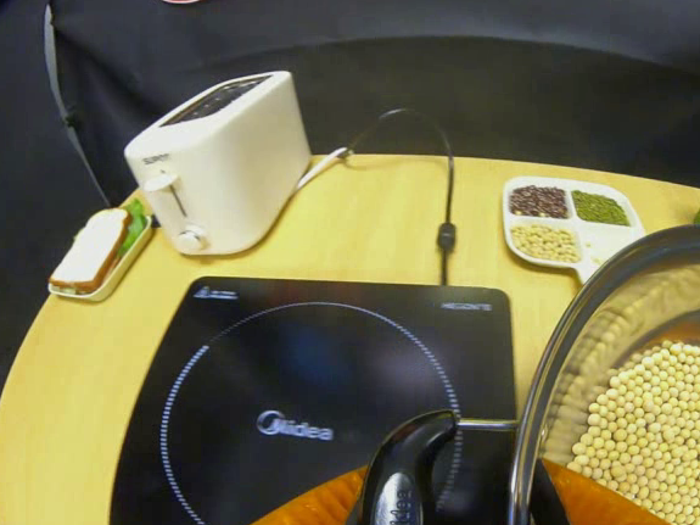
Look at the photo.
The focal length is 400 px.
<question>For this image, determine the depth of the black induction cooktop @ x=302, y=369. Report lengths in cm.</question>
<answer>24.2 cm</answer>
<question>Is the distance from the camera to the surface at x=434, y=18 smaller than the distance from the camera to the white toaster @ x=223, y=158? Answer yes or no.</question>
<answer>no</answer>
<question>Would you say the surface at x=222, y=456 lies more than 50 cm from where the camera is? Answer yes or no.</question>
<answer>no</answer>
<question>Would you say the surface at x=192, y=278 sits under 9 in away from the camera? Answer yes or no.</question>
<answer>no</answer>
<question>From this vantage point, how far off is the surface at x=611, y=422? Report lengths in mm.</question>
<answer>147 mm</answer>
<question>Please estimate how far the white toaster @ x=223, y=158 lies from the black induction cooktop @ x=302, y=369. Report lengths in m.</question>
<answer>0.227 m</answer>
